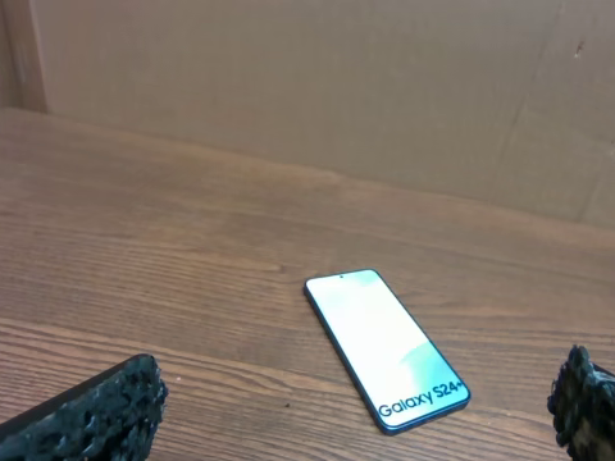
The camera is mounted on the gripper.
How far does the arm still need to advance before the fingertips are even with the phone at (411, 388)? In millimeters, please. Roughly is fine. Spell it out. one hundred forty-three millimetres
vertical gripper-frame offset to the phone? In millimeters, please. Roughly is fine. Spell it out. down: one hundred fifty-six millimetres
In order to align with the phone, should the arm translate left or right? right
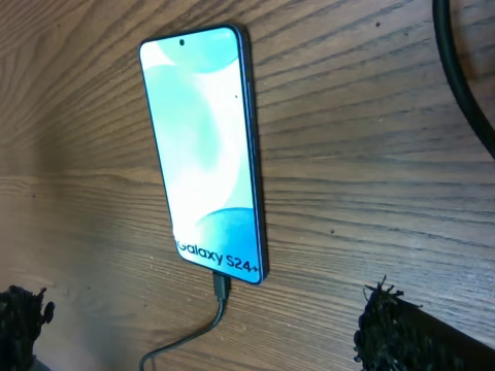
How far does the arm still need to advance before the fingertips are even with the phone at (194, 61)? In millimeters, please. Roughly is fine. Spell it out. one hundred twenty-four millimetres
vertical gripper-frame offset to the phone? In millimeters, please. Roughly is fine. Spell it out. up: fifty-six millimetres
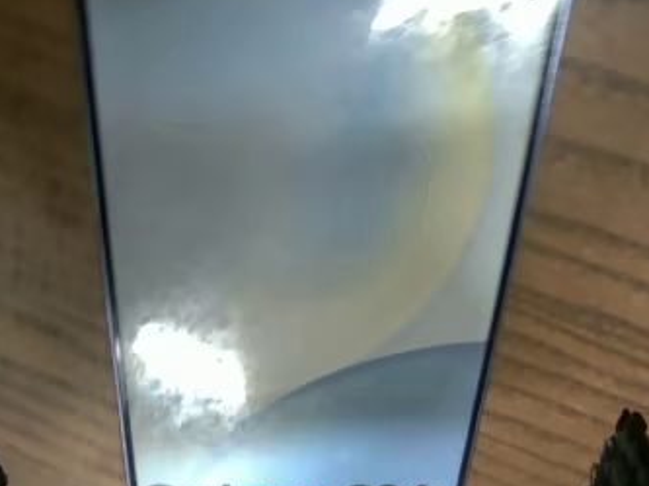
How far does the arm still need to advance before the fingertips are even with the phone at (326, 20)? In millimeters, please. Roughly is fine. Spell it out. thirty-three millimetres
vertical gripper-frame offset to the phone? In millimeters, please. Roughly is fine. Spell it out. up: fifty-nine millimetres
